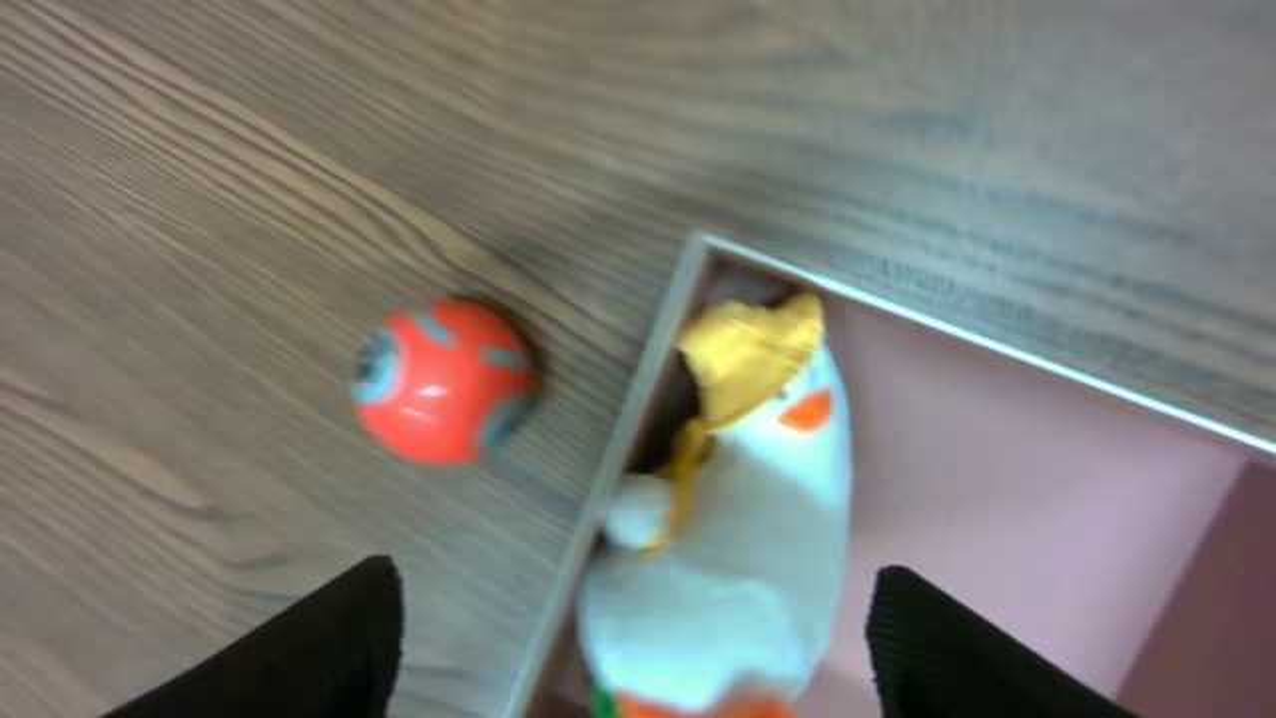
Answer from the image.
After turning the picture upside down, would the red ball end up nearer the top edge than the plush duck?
No.
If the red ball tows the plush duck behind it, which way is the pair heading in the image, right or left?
Left.
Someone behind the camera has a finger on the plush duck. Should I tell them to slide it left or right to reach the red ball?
Left.
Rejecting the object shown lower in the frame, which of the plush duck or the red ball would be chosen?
The red ball.
